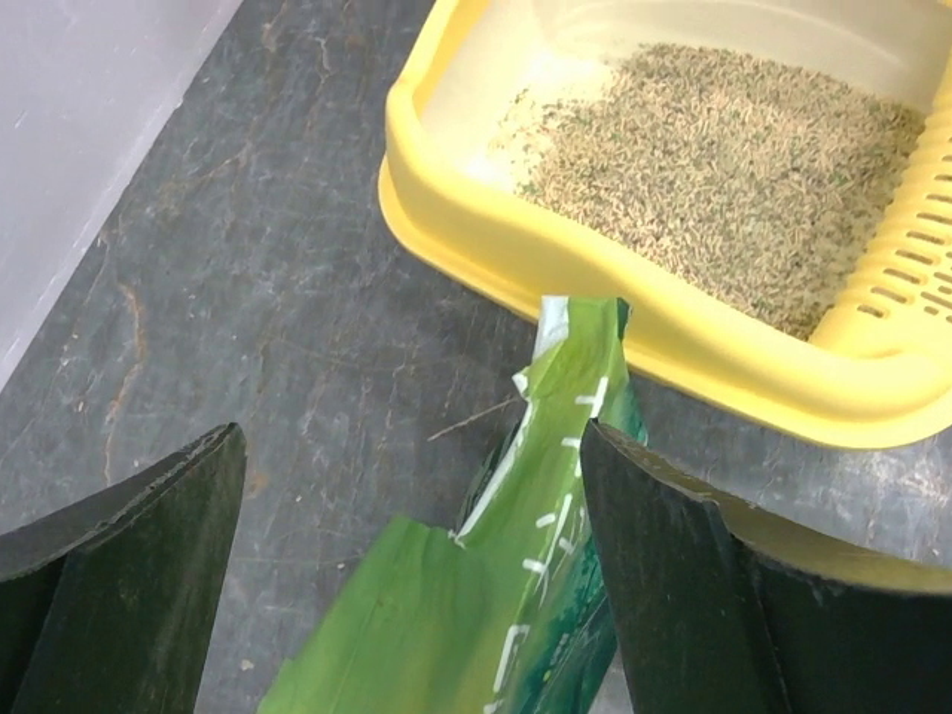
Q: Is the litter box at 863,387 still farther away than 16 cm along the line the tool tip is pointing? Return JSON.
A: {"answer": false}
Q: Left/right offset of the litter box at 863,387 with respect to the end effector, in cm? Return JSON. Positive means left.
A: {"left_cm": -21.1}
